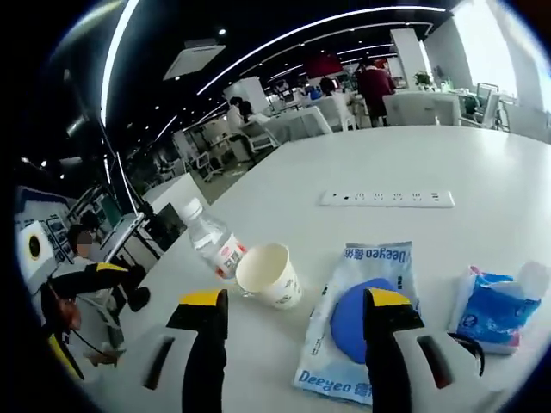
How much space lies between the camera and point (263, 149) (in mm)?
3239

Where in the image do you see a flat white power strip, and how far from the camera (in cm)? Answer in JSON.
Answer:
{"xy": [386, 200], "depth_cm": 37.2}

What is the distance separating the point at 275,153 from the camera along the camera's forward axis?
3.218ft

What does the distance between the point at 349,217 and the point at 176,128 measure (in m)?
6.188

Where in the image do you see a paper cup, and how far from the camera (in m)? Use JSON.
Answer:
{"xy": [269, 275], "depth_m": 0.209}

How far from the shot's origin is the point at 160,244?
125.4 centimetres

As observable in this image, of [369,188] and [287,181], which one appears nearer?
[369,188]

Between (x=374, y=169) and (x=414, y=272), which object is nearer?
(x=414, y=272)

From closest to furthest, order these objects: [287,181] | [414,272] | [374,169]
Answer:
[414,272] < [374,169] < [287,181]

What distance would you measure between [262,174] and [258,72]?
5274 millimetres

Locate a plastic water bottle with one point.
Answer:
[213, 239]

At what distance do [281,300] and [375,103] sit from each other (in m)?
2.660

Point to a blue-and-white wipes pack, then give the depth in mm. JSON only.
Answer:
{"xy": [349, 323], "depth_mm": 193}

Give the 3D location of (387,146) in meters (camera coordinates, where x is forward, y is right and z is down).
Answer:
(0.594, 0.370, -0.241)

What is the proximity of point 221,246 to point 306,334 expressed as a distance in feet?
0.559

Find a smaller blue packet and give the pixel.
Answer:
(492, 311)

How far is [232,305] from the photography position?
28.9 centimetres

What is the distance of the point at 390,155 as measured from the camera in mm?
531

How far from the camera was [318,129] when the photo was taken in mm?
982

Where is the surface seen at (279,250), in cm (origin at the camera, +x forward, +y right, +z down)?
(23.2, -1.5, 5.3)

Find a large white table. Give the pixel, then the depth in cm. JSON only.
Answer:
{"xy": [361, 163], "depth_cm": 54.9}

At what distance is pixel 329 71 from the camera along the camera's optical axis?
2.877 m

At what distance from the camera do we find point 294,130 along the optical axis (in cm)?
108.0
